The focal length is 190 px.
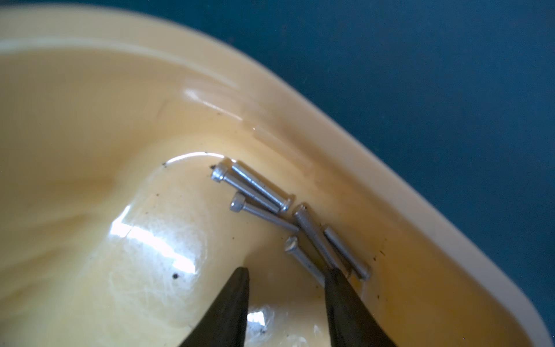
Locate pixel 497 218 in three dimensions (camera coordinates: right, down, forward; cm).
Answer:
(15.2, 3.0, 13.4)

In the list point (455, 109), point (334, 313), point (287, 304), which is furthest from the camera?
point (455, 109)

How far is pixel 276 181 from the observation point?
10.0 centimetres

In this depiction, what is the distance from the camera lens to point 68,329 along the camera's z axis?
0.088 m

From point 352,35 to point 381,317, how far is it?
149 millimetres

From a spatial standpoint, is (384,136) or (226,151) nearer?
(226,151)

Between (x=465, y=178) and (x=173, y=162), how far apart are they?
0.581ft

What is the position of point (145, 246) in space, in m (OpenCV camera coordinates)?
(-0.063, 0.033, 0.091)

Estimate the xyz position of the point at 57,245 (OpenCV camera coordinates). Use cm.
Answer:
(-9.5, 3.0, 8.4)

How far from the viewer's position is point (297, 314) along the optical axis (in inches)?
4.11

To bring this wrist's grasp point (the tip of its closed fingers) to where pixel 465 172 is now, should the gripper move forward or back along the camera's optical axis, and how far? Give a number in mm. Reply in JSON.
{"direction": "forward", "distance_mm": 33}

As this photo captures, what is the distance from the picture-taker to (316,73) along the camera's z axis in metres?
0.108

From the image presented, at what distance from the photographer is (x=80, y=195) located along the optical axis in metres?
0.083

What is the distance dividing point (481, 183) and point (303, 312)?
0.141 meters

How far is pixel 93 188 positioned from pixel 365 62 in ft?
0.490

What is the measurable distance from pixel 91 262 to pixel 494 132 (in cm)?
24.3

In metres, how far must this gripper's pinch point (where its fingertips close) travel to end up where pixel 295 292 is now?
0.015

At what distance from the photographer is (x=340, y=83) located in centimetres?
11.1

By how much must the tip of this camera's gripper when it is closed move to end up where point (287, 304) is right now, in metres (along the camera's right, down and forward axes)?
(0.004, 0.015, 0.008)

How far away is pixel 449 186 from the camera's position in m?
0.126

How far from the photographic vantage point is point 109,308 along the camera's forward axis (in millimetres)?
90

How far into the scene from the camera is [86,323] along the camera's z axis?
0.292 ft

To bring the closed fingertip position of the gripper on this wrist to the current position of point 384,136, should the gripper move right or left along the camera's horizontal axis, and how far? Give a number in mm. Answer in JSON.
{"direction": "right", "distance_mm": 63}

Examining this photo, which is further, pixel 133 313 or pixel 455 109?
pixel 455 109

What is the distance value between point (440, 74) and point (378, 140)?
58 millimetres

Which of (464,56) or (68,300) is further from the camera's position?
(464,56)

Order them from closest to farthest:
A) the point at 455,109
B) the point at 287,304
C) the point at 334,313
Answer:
the point at 334,313 → the point at 287,304 → the point at 455,109
